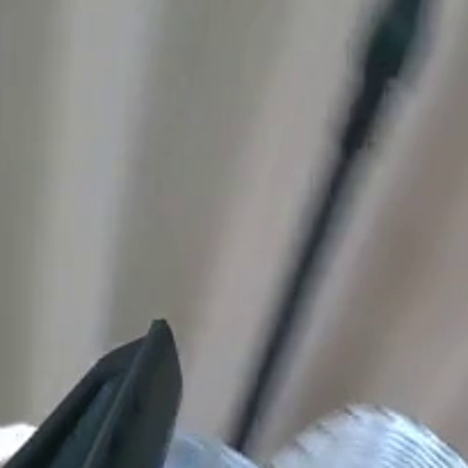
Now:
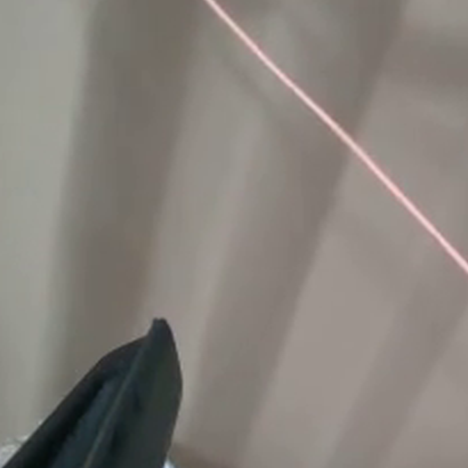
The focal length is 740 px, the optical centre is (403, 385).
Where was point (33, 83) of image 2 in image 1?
hidden
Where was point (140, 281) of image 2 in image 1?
[422, 266]
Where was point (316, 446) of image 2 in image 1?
out of view
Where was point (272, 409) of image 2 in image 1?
out of view
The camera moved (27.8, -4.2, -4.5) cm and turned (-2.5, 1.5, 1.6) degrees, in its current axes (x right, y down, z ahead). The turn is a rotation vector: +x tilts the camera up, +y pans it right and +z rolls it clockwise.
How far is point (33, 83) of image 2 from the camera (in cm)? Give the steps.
Match in image 1: hidden, so can't triangulate
Depth by eye ≈ 64.8 cm
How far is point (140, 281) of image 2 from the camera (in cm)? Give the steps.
Match in image 1: (422, 266)
Lens distortion: small
Without the rotation = (422, 266) rotated by (2.5, -1.5, -1.6) degrees = (399, 232)
Shift in x = 399 - 140 = 259 px
Pixels from centre = 399 - 403 = -4 px
Depth = (focal length · move right - pixels from centre · move ahead) / shift = (740 · 27.8 - (-4) · (-4.5)) / 259 = (20572 - 18) / 259 = 20554 / 259 = 79.4 cm
